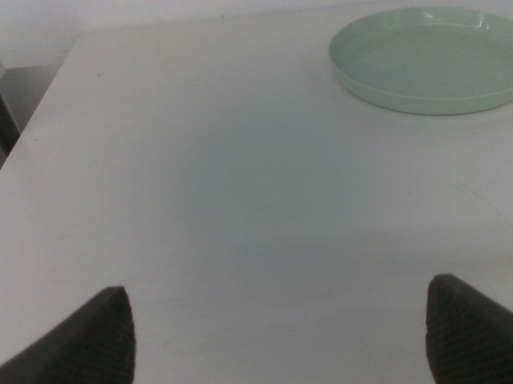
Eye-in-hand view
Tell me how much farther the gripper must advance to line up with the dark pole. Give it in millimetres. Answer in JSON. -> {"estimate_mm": 310}
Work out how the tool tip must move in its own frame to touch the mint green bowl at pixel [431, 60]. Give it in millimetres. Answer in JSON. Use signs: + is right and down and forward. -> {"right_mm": 149, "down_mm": -18, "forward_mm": 363}
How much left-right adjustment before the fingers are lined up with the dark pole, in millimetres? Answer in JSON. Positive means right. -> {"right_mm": -229}
